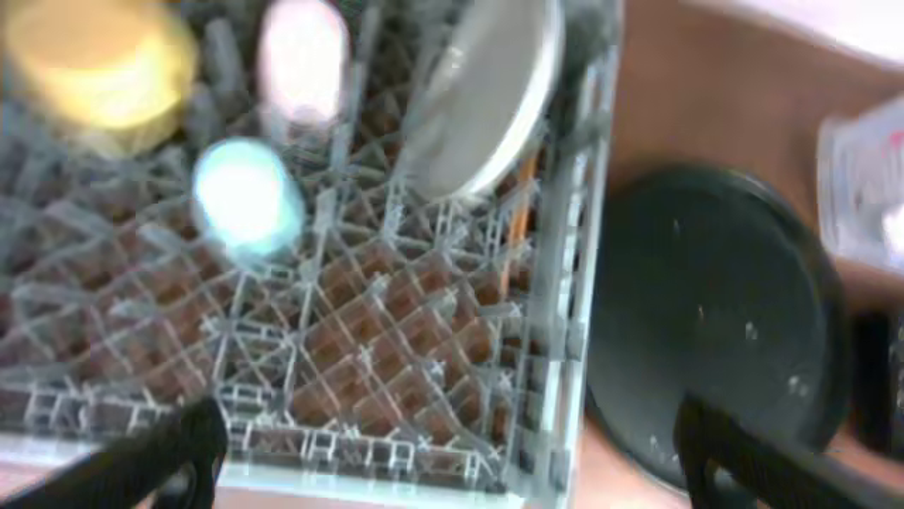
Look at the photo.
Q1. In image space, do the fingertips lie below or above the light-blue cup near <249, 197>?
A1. Below

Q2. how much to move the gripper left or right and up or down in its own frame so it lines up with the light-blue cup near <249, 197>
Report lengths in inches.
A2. 5.3in left, 1.0in down

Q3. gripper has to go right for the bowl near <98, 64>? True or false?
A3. False

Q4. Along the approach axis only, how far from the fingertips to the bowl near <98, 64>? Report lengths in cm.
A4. 26.2cm

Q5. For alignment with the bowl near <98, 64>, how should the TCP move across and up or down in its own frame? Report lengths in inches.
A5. 9.5in left, 2.1in up

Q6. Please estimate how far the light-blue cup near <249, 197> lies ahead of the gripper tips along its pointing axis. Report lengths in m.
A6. 0.218m

